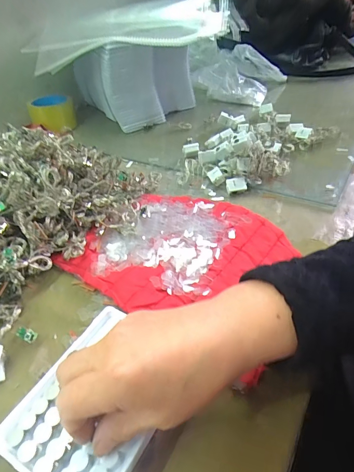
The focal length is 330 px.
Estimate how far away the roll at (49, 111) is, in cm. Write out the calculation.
Edges: (28, 113), (75, 113)
True span ≈ 9.9 cm
Span in pixels = 75 - 28 = 47 px
Distance = focal length · true span / span in pixels = 330 · 9.9 / 47 = 69.5 cm
